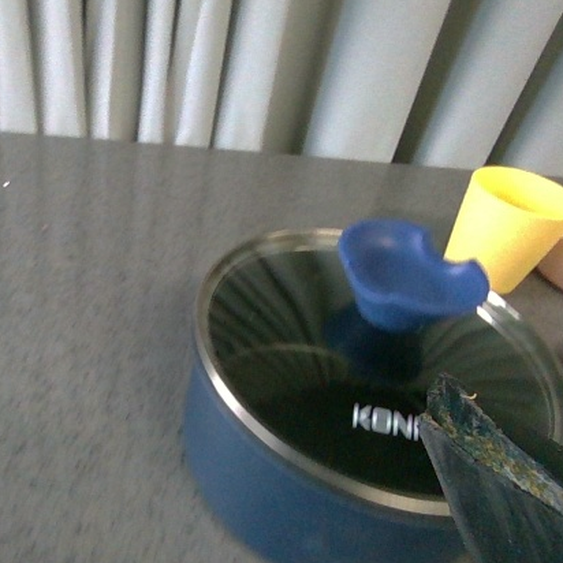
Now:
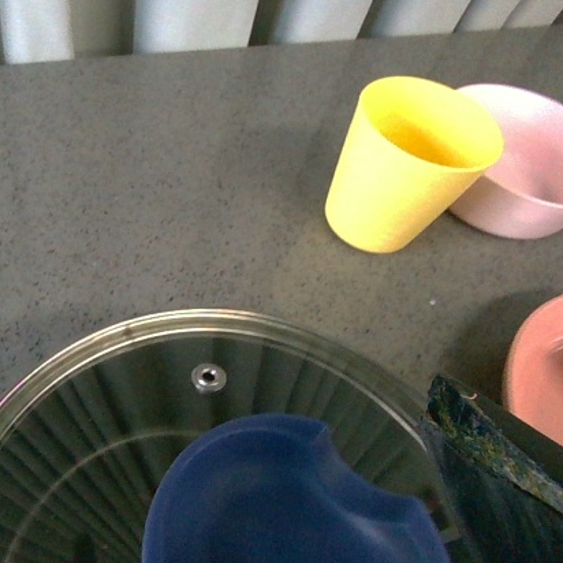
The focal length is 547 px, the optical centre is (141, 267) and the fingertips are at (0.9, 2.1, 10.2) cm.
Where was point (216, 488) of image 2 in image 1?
[370, 246]
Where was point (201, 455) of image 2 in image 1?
[353, 230]
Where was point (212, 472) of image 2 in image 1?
[361, 238]
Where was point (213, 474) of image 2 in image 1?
[362, 240]
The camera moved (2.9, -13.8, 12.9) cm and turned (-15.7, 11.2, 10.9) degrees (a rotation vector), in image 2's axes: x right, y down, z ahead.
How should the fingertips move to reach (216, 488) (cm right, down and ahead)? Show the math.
In image 1: (370, 246)
Lens distortion: small
With the camera's turn undone = (370, 246) rotated by (15.7, -11.2, -10.9) degrees = (240, 63)
Disparity in y = 63 - 488 = -425 px
Pixels from centre = 63 - 267 = -204 px
Depth = (focal length · move down - pixels from centre · move ahead) / disparity = (547 · (-13.8) - (-204) · 12.9) / (-425) = (-7548.6 - (-2631.6)) / (-425) = -4917 / (-425) = 11.6 cm
Right of the camera = (x - centre x) · depth / focal length = (216 - 141) · 11.6 / 547 = 1.6 cm
Down from the camera = (y - centre y) · depth / focal length = (488 - 267) · 11.6 / 547 = 4.7 cm
From the fingertips = (right, down, depth) - fingertips = (1.6, 4.7, 11.6) - (0.9, 2.1, 10.2) = (0.7, 2.6, 1.4) cm
Between the fingers? no
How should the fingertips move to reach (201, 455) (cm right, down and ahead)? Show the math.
In image 1: (353, 230)
Lens distortion: small
With the camera's turn undone = (353, 230) rotated by (15.7, -11.2, -10.9) degrees = (222, 48)
Disparity in y = 48 - 455 = -407 px
Pixels from centre = 48 - 267 = -219 px
Depth = (focal length · move down - pixels from centre · move ahead) / disparity = (547 · (-13.8) - (-219) · 12.9) / (-407) = (-7548.6 - (-2825.1)) / (-407) = -4723.5 / (-407) = 11.6 cm
Right of the camera = (x - centre x) · depth / focal length = (201 - 141) · 11.6 / 547 = 1.3 cm
Down from the camera = (y - centre y) · depth / focal length = (455 - 267) · 11.6 / 547 = 4.0 cm
From the fingertips = (right, down, depth) - fingertips = (1.3, 4.0, 11.6) - (0.9, 2.1, 10.2) = (0.4, 1.9, 1.4) cm
Between the fingers? no
